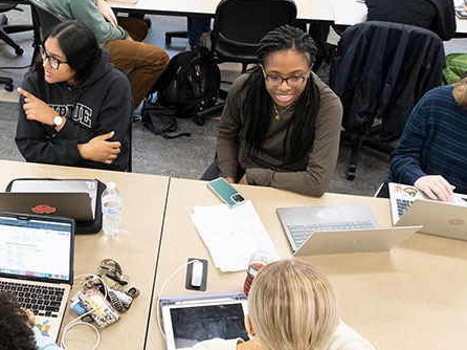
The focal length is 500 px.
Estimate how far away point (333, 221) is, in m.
1.84
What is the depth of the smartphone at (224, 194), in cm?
193.0
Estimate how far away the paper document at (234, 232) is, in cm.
176.8
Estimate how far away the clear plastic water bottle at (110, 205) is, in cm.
175.3
